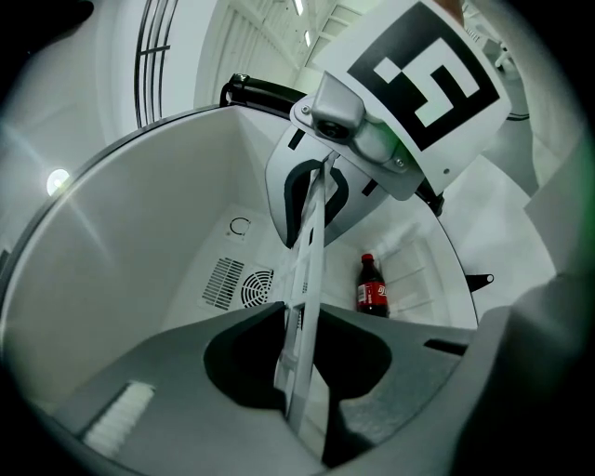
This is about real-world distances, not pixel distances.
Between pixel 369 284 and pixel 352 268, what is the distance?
6.8 centimetres

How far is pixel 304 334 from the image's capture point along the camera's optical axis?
0.237 feet

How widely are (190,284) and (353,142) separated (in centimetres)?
28.0

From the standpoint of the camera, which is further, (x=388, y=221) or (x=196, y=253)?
(x=388, y=221)

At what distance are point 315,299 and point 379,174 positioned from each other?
95 millimetres

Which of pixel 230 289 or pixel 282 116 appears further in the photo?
pixel 230 289

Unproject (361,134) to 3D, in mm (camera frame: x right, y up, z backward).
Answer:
(36, 58, -63)

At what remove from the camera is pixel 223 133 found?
0.521 ft

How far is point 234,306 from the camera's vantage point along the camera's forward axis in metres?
0.205

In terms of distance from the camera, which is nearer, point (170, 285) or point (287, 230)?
point (287, 230)

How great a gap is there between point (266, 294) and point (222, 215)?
0.627 ft

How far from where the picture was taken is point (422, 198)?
23.0cm

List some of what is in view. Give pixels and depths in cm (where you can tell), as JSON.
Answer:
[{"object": "thin shelf", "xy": [302, 307]}, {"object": "cola bottle", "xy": [372, 285], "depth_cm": 25.7}, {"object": "round fan grille", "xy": [258, 288], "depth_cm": 22.8}]

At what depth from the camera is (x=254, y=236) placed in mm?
290

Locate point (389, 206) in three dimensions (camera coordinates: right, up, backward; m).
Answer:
(0.189, 0.062, -0.250)

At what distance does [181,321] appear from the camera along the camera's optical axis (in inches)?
6.31

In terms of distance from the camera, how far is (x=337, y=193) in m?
0.109

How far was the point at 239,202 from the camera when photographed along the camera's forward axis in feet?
0.999
